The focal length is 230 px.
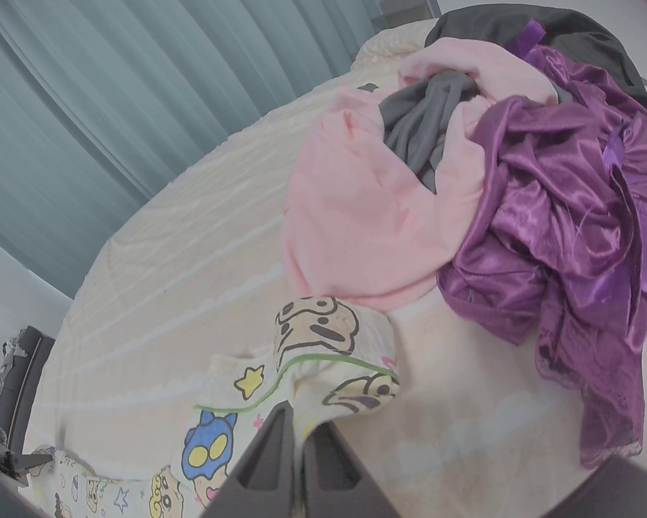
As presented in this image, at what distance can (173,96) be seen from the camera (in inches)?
33.76

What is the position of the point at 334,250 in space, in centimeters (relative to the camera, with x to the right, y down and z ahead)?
(0.6, -0.5, 13.8)

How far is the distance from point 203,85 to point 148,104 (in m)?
0.30

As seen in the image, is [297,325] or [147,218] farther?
[147,218]

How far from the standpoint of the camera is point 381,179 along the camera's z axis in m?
0.14

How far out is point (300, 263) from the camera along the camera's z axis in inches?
5.84

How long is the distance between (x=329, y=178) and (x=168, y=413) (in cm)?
22.3

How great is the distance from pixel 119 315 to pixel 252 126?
0.74 m

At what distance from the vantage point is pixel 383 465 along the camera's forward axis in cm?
8.2

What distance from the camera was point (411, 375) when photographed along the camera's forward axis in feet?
0.35

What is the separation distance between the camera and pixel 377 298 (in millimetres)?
132

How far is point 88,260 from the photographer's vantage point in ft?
3.96

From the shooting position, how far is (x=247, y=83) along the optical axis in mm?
930

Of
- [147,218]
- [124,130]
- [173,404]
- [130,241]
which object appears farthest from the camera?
[124,130]

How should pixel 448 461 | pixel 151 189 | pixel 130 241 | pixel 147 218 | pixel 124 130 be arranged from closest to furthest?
pixel 448 461
pixel 130 241
pixel 147 218
pixel 124 130
pixel 151 189

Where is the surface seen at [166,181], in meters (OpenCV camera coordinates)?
(-0.887, -0.470, 1.115)

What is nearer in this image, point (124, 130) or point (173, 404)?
point (173, 404)

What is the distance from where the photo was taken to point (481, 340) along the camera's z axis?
0.340ft

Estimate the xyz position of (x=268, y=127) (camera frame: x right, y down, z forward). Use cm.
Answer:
(-14.4, -37.2, 59.3)

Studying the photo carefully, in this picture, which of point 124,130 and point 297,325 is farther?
point 124,130

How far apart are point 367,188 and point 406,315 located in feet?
0.25

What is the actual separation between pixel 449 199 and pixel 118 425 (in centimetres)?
34.5

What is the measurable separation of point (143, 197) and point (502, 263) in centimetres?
159.5
